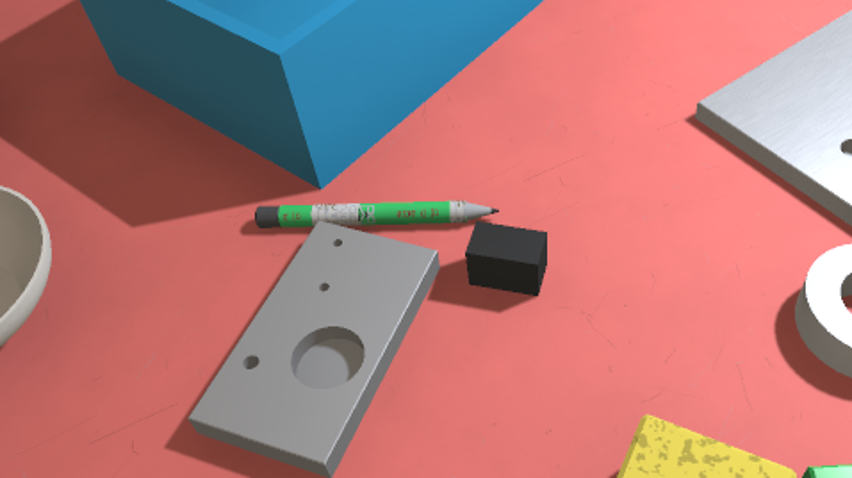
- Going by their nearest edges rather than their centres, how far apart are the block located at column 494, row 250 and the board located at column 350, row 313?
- around 1.6 cm
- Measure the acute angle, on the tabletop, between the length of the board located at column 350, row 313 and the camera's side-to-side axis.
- around 67 deg
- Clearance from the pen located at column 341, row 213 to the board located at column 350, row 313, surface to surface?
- around 0.4 cm
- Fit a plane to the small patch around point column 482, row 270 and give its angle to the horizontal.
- around 90 deg
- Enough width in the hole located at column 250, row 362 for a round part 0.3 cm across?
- yes
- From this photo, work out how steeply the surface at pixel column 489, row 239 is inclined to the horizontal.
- around 0 deg
